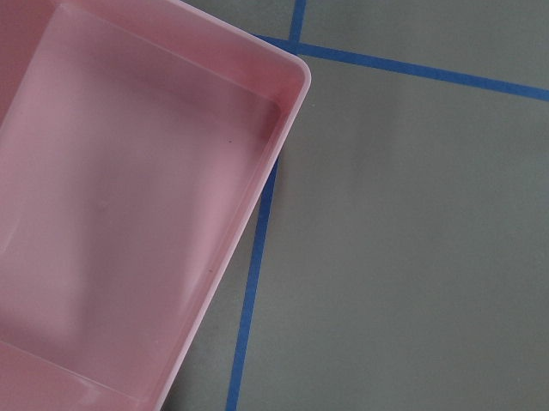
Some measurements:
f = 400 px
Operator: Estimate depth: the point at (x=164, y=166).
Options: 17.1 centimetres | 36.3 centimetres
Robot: 36.3 centimetres
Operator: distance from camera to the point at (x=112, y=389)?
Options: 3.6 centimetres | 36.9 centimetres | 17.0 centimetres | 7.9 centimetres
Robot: 36.9 centimetres
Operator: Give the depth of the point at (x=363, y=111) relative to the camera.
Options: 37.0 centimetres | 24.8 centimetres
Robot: 37.0 centimetres
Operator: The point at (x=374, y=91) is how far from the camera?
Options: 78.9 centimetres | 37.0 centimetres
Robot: 37.0 centimetres
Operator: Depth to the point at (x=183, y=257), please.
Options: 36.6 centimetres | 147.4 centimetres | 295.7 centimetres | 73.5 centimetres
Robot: 36.6 centimetres
